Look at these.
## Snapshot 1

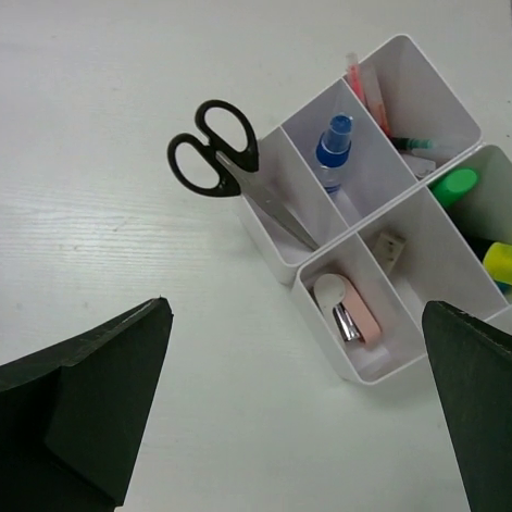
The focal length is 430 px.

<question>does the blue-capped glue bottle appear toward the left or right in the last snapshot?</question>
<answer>right</answer>
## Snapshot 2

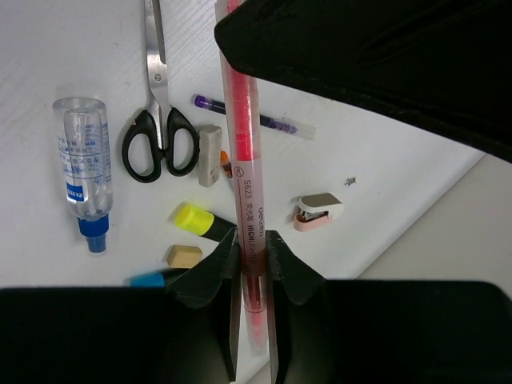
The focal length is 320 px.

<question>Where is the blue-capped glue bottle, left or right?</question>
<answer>left</answer>
